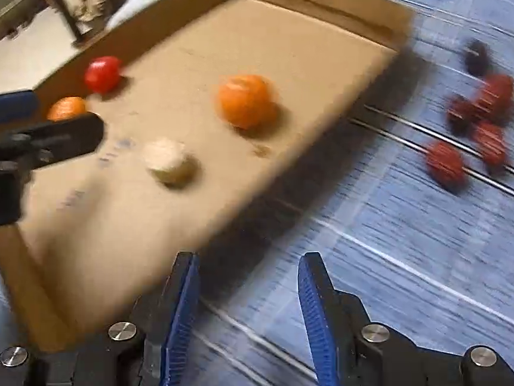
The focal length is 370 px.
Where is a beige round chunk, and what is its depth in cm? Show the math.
Location: (169, 161)
Edge pixels: (155, 139), (182, 183)
Span in the image = sqrt((182 - 155)**2 + (183 - 139)**2) = 52 px
Actual span ~ 3.0 cm
Depth = focal length * actual span / span in the image = 370 * 3.0 / 52 = 21.3 cm
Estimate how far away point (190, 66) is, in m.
0.280
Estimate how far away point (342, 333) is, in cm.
7.9
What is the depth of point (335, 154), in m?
0.209
